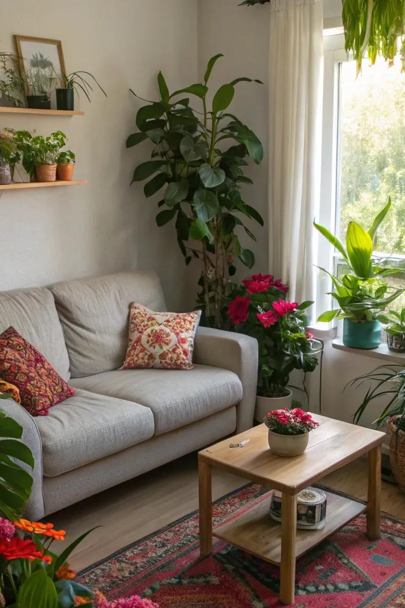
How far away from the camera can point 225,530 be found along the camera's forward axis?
8.89ft

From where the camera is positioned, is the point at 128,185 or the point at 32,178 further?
the point at 128,185

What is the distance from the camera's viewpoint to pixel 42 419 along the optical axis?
295 centimetres

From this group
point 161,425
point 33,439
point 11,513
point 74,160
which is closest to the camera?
point 11,513

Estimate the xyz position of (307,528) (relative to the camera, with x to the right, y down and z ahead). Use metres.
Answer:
(0.40, 0.85, 2.72)

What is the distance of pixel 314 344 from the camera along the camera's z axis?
393 centimetres

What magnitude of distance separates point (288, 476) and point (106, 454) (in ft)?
2.80

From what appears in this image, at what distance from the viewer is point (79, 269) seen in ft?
13.1

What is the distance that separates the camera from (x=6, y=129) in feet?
11.3

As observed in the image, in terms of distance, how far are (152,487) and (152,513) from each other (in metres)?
0.27

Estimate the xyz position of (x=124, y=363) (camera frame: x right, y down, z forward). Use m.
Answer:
(-0.41, 0.31, 3.74)

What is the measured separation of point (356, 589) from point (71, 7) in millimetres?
3091

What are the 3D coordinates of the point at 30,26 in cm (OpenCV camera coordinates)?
(-85, -138, 357)

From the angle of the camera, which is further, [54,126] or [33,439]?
[54,126]

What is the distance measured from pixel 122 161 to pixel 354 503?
2.31m

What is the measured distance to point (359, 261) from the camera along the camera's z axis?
147 inches

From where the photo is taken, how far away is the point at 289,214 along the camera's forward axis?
403 cm

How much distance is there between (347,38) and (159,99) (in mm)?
2344

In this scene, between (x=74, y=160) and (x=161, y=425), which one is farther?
(x=74, y=160)

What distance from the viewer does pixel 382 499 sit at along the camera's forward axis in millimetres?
3294

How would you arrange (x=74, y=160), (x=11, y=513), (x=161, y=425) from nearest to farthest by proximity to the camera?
(x=11, y=513)
(x=161, y=425)
(x=74, y=160)

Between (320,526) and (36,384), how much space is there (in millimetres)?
1306

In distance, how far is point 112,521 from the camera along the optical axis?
10.0ft
